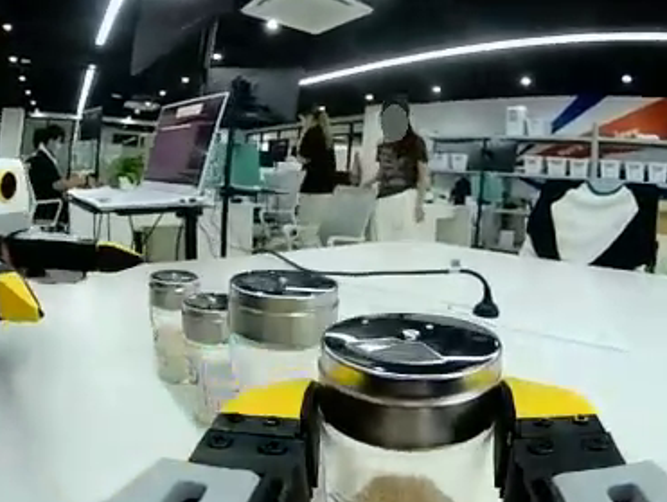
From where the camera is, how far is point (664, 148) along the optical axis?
10.541 feet

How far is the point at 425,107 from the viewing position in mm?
5636

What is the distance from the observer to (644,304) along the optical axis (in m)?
0.503

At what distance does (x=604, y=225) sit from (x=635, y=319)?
1.976ft

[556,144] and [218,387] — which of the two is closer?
[218,387]

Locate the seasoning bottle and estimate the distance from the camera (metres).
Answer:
(409,474), 0.090 metres

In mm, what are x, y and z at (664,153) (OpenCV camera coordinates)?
(3975, -1115, 3208)

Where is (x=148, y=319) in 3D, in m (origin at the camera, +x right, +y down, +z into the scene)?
(-0.229, 0.086, 0.422)

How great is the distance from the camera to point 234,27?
408.0 cm

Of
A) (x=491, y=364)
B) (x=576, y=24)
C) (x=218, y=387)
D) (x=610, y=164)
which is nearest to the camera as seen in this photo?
(x=491, y=364)

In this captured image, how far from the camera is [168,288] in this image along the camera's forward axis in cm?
27.8

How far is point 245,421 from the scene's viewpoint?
8.5 centimetres

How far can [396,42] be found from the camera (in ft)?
13.999

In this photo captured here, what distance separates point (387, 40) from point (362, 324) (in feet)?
16.316

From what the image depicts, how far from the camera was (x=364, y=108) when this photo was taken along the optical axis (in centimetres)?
579.7

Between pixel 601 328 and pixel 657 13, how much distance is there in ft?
13.089

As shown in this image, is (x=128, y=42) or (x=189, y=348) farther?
(x=128, y=42)

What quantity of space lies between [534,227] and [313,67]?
5.043 meters
